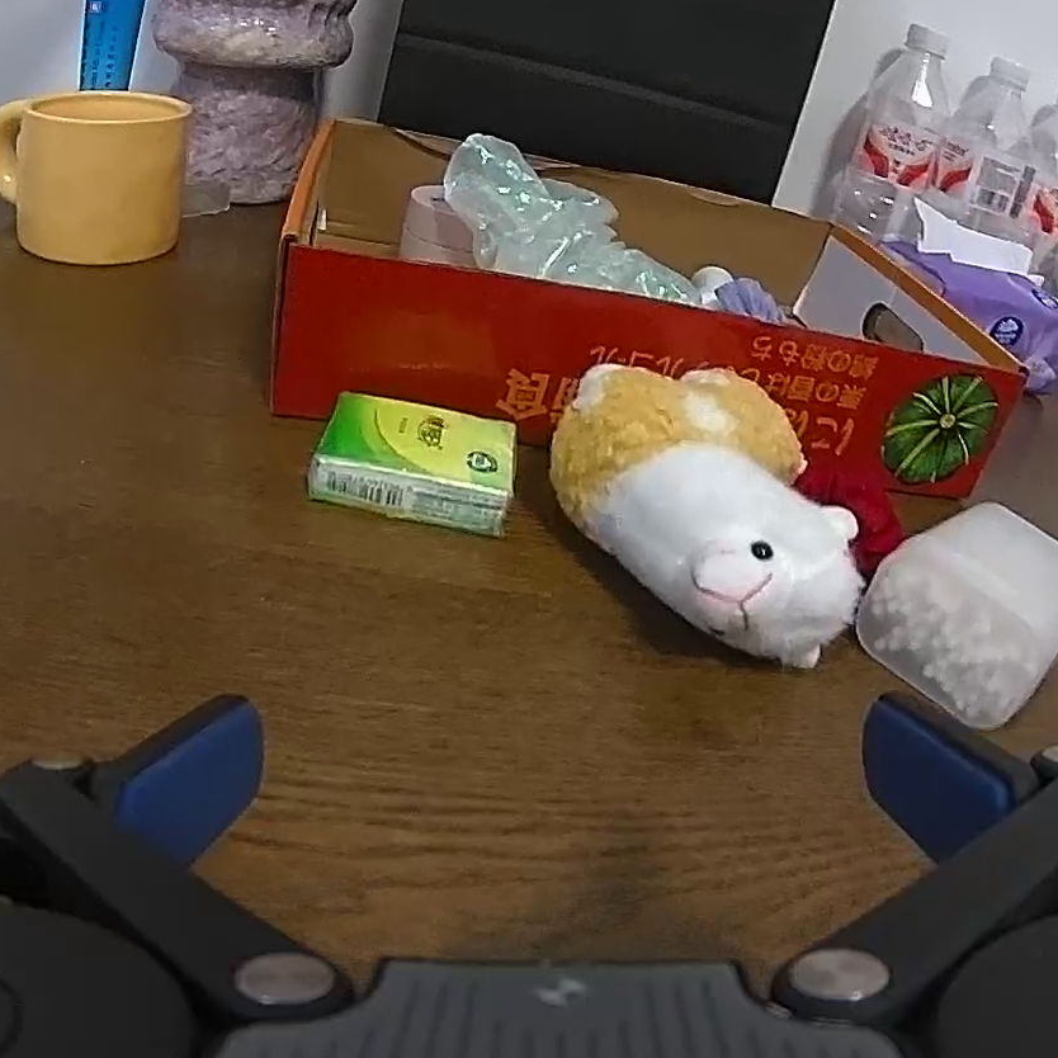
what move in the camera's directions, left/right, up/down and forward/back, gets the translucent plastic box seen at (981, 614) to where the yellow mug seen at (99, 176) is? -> left: 36.6 cm / up: 19.3 cm / forward: 13.8 cm
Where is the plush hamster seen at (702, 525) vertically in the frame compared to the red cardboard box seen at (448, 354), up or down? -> down
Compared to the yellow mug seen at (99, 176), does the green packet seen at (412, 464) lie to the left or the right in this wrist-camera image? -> right
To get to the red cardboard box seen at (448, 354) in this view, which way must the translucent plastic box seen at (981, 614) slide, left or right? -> left
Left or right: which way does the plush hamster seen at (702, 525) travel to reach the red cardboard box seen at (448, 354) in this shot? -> left
